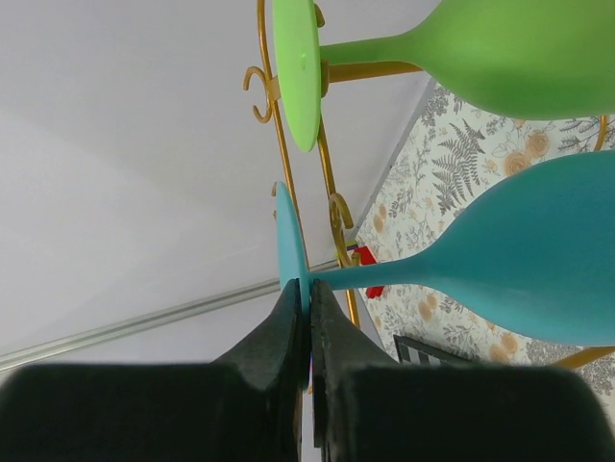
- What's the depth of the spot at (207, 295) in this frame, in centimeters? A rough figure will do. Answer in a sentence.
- The z-distance from the camera to the spot at (207, 295) is 103 centimeters.
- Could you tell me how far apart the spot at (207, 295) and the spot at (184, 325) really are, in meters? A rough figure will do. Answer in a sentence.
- The Euclidean distance from the spot at (207, 295) to the spot at (184, 325) measures 0.09 meters.
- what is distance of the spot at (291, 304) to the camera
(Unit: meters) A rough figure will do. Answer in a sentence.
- Measured from the camera, the spot at (291, 304) is 0.11 meters away.
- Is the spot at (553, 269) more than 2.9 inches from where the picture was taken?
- Yep
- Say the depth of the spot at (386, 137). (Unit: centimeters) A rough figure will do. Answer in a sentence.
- Along the camera's viewing axis, the spot at (386, 137) is 71 centimeters out.
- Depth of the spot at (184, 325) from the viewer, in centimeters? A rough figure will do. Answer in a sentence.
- Along the camera's viewing axis, the spot at (184, 325) is 103 centimeters out.
